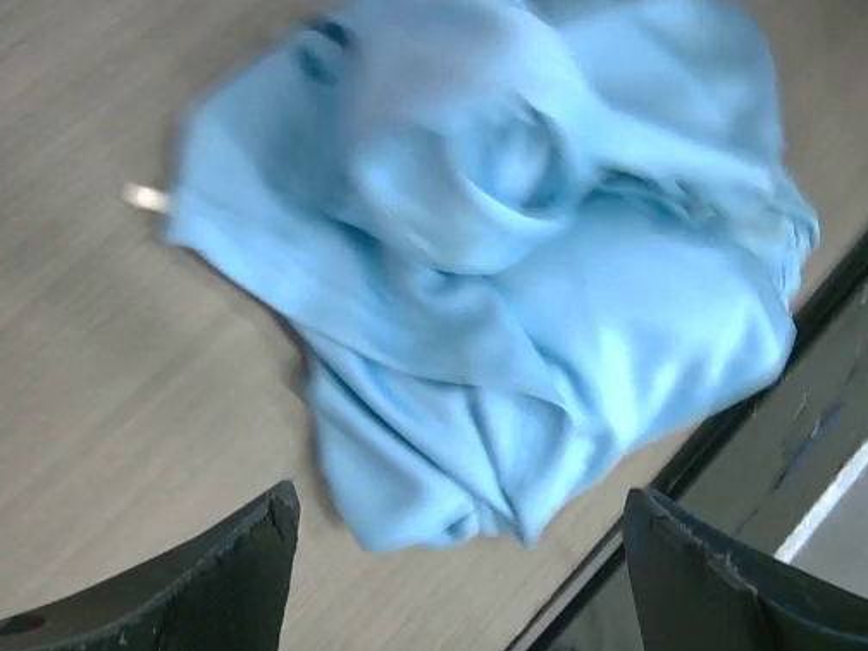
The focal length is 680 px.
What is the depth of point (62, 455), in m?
0.25
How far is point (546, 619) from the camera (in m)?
0.39
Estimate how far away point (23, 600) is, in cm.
25.1
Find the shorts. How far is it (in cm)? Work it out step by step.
Pixel: (457, 517)
Opposite edges: (305, 356), (773, 62)
Size in pixels = √((773 - 305)² + (356 - 62)²) = 553 px
Actual size ≈ 24.7 cm
Depth = focal length · actual size / size in pixels = 680 · 24.7 / 553 = 30.4 cm
